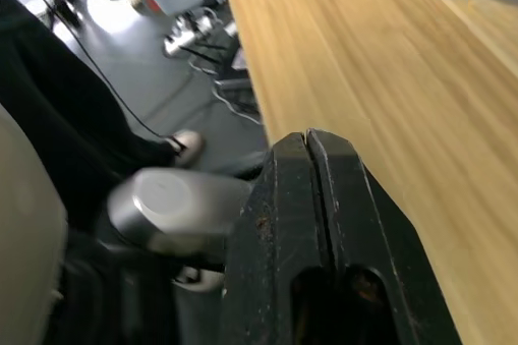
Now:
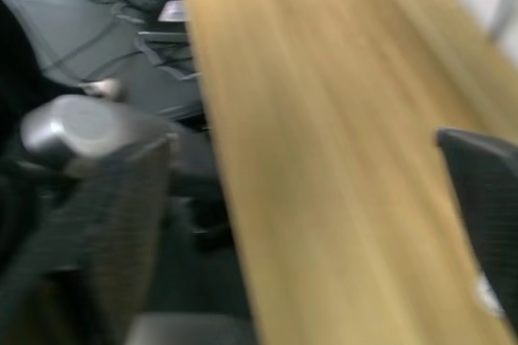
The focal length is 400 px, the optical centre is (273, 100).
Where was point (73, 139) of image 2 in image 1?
[153, 216]
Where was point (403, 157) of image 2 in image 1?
[503, 221]
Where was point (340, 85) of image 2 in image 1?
[418, 140]
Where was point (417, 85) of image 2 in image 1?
[510, 133]
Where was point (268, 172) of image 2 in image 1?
hidden
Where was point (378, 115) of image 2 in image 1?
[466, 172]
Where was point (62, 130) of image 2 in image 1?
[142, 208]
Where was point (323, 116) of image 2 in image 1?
[403, 177]
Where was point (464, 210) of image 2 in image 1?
on the gripper
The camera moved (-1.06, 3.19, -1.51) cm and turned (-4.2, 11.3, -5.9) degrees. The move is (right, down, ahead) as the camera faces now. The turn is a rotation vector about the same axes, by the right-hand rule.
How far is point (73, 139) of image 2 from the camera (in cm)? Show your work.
In image 1: (153, 216)
Lens distortion: small
Without the rotation = (153, 216) rotated by (4.2, -11.3, 5.9) degrees = (53, 175)
Disparity in y = 175 - 139 = 36 px
Pixels from centre = 175 - 100 = 75 px
Depth = (focal length * move down - pixels from centre * move ahead) / disparity = (400 * 3.19 - 75 * (-1.51)) / 36 = (1276 - (-113.25)) / 36 = 1389.25 / 36 = 38.6 cm
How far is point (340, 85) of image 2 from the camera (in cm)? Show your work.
In image 1: (418, 140)
Lens distortion: small
Without the rotation = (418, 140) rotated by (4.2, -11.3, 5.9) degrees = (330, 119)
Disparity in y = 119 - 85 = 34 px
Pixels from centre = 119 - 100 = 19 px
Depth = (focal length * move down - pixels from centre * move ahead) / disparity = (400 * 3.19 - 19 * (-1.51)) / 34 = (1276 - (-28.69)) / 34 = 1304.69 / 34 = 38.4 cm
